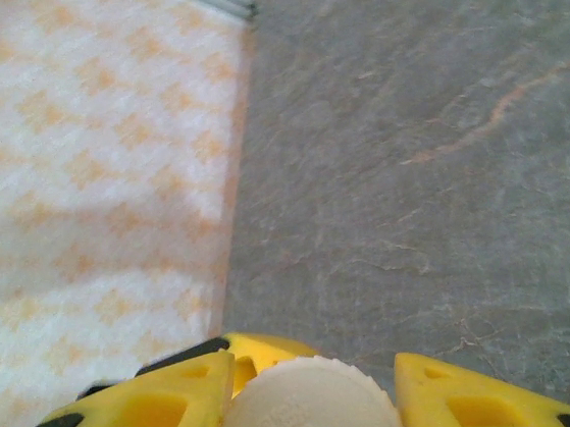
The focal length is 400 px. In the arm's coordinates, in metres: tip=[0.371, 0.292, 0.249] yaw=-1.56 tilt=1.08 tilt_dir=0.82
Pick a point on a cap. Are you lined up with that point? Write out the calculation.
Cap: at (312, 423)
Where the gripper would land if lowered straight down: right of the picture
Offset right in the picture ≈ 0.017 m, after correcting for the viewing angle (in raw pixels, the point is left of the landing spot)
Offset up in the picture ≈ -0.005 m
Picture right, in the arm's axes = (cos(yaw), sin(yaw)) = (cos(-1.56), sin(-1.56)) = (0.011, -1.000)
Picture up, in the arm's axes = (-sin(yaw), cos(yaw)) = (1.000, 0.011)
Move = offset right × picture right + offset up × picture up = 0.017 × (0.011, -1.000) + (-0.005) × (1.000, 0.011) = (-0.005, -0.017) m
Target = tip + move = (0.371, 0.292) + (-0.005, -0.017) = (0.366, 0.275) m
Length of the move = √((-0.005)² + (-0.017)²) = 0.018 m
Lined up (within 0.02 m)? 0.018 < 0.02, so yes
